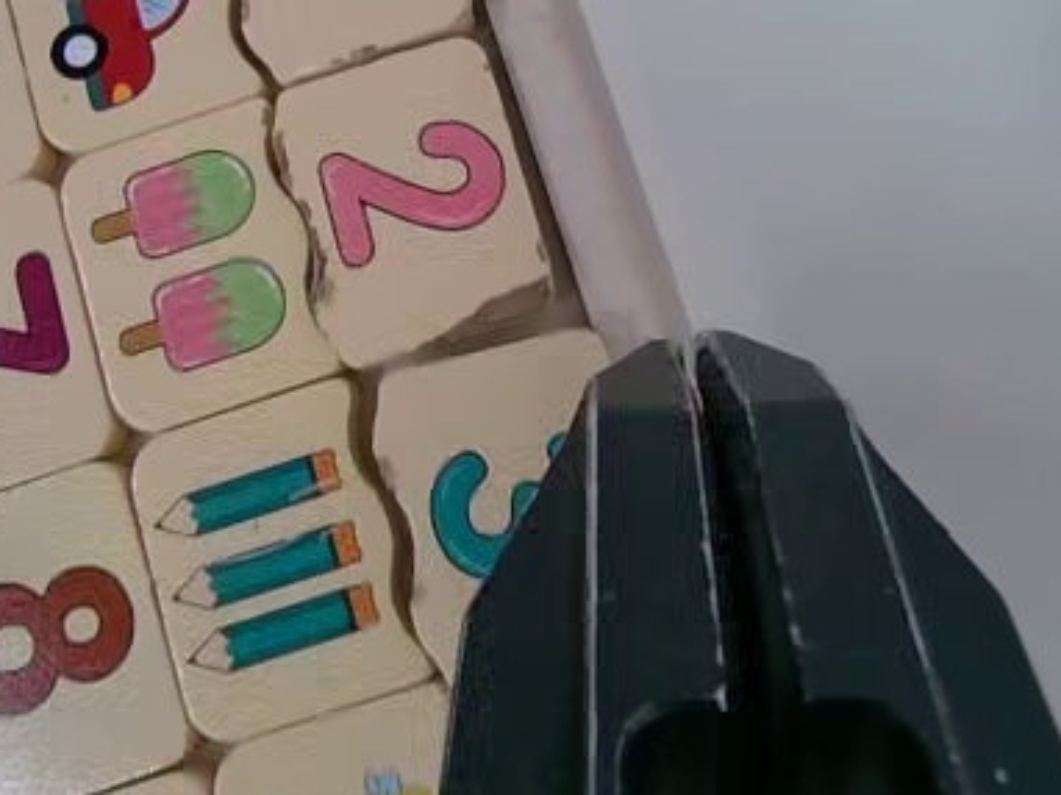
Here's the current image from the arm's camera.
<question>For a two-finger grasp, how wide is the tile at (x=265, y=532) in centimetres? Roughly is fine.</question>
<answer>Around 3 cm.</answer>
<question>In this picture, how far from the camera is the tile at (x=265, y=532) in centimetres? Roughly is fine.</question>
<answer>Around 12 cm.</answer>
